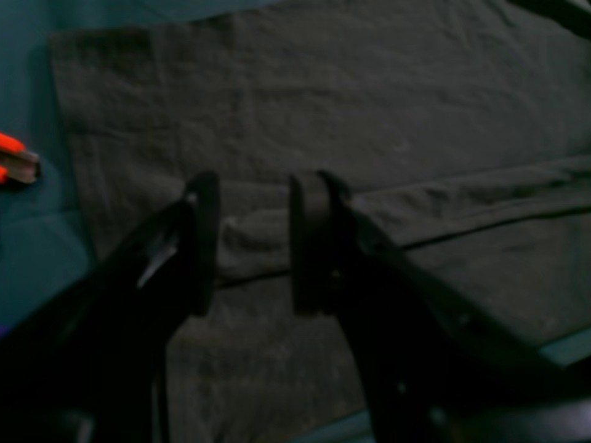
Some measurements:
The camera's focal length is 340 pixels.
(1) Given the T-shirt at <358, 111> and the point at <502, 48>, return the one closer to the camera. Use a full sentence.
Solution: Between the point at <502, 48> and the T-shirt at <358, 111>, the nearer to the camera turns out to be the T-shirt at <358, 111>.
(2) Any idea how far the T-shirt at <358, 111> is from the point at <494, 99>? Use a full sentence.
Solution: Between the T-shirt at <358, 111> and the point at <494, 99>, the distance is 11.9 centimeters.
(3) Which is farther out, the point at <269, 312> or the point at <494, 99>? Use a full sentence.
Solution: Between the point at <269, 312> and the point at <494, 99>, the greater distance from the camera belongs to the point at <494, 99>.
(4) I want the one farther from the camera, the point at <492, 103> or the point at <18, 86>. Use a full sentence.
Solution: Of the point at <492, 103> and the point at <18, 86>, the more remote from the camera is the point at <492, 103>.
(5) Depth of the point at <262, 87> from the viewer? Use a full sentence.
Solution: The point at <262, 87> lies at roughly 25.0 centimeters from the camera.
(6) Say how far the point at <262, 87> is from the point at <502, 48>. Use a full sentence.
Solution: The point at <502, 48> lies at a distance from the point at <262, 87> of about 21.5 centimeters.
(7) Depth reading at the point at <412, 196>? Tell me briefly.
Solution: The camera depth at the point at <412, 196> is 25.1 centimeters.
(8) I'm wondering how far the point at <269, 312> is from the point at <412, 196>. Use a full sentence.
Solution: A straight line from the point at <412, 196> to the point at <269, 312> would be 13.2 centimeters long.
